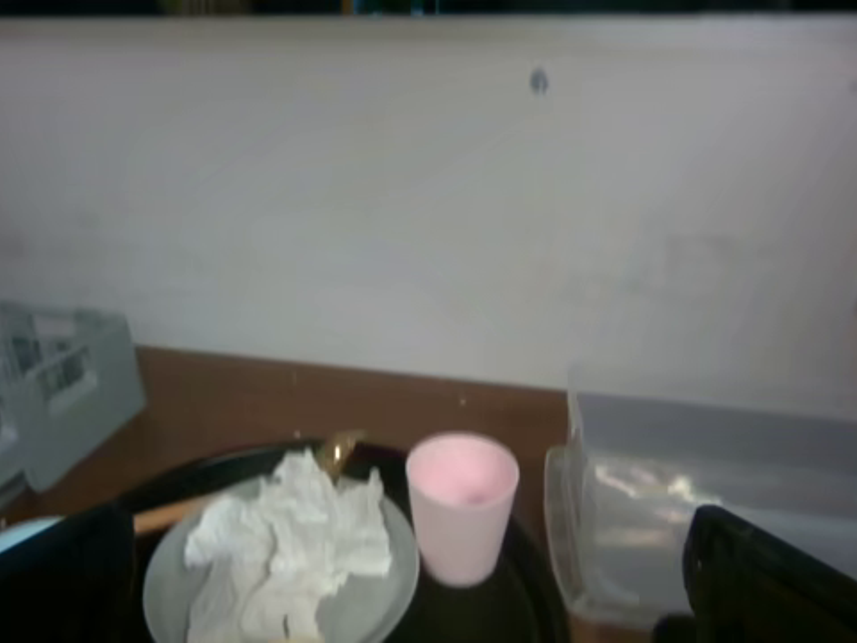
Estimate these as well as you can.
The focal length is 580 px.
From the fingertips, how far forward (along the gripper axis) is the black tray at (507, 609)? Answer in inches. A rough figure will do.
8 in.

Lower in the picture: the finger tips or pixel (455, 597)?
Pixel (455, 597).

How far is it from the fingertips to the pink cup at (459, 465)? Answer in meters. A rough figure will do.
0.35 m.

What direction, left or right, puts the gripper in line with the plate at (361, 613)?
Left.

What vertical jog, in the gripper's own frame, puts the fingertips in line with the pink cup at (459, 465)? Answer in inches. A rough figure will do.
Down: 8 in.

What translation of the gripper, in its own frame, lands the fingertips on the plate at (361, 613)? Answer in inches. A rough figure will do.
Left: 1 in, then down: 11 in, then forward: 8 in.

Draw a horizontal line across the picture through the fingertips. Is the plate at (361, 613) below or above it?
Below.

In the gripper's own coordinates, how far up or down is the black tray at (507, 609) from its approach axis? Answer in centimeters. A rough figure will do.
Down: 27 cm.

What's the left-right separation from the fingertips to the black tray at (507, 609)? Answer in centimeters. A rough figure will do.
Right: 7 cm.

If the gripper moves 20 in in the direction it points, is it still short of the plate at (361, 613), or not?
No.

